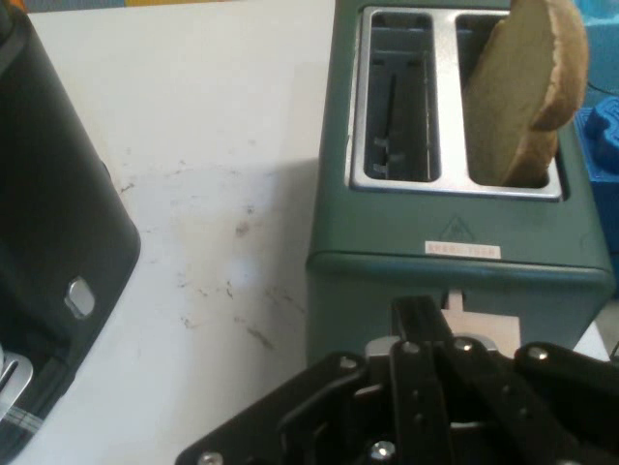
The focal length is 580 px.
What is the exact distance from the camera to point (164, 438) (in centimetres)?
34.9

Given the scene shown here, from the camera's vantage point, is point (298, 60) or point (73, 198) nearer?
point (73, 198)

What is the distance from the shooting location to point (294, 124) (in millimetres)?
514

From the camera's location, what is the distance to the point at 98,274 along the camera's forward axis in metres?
0.37

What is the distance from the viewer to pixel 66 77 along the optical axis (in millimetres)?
555

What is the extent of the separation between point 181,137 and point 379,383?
407mm

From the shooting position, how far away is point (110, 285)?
390 millimetres

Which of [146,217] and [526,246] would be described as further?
[146,217]

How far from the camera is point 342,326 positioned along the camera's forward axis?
27.4cm

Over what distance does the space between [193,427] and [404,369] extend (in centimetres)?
26.0

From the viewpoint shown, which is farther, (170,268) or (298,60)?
(298,60)

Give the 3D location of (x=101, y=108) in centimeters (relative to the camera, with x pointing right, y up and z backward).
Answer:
(-18.7, 11.1, -52.9)

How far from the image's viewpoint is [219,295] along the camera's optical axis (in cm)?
40.8

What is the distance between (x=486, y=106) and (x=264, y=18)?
362mm

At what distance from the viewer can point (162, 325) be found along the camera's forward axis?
39.4 centimetres

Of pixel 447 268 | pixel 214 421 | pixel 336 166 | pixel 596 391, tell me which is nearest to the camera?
pixel 596 391

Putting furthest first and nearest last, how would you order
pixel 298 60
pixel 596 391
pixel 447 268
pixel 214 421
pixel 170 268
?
pixel 298 60 → pixel 170 268 → pixel 214 421 → pixel 447 268 → pixel 596 391

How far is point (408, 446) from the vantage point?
0.332ft

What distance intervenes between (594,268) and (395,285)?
0.08 metres

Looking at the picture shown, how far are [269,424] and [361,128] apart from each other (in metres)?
0.20

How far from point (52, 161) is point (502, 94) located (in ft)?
0.78

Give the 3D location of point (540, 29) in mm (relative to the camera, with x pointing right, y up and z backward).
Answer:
(103, 90, -263)

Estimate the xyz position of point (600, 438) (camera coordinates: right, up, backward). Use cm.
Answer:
(6.3, -4.5, -12.9)
